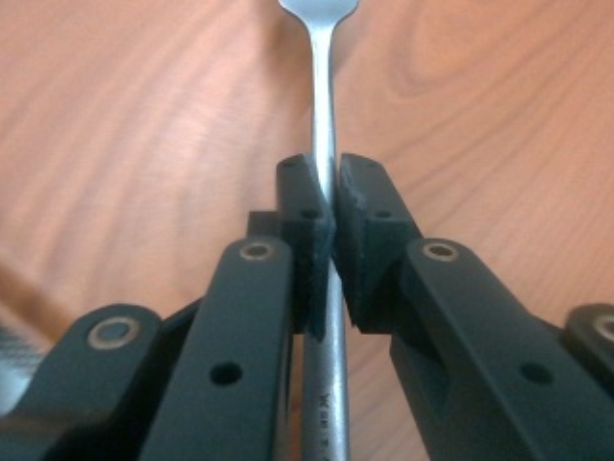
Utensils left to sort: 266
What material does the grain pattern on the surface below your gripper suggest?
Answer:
Wood
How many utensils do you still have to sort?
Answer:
I still have 266 utensils to sort.
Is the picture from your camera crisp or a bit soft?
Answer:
The picture is a bit soft and blurry overall.
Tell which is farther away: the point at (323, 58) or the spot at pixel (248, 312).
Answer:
The point at (323, 58) is the farther one.
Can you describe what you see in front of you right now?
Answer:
My dark gripper fingers are closed around, or very near, a slim silver metal utensil whose far end is cut off at the top of the view. It is above a brown surface with a wavy grain. Part of another shiny, grayish object shows at the lower left edge.
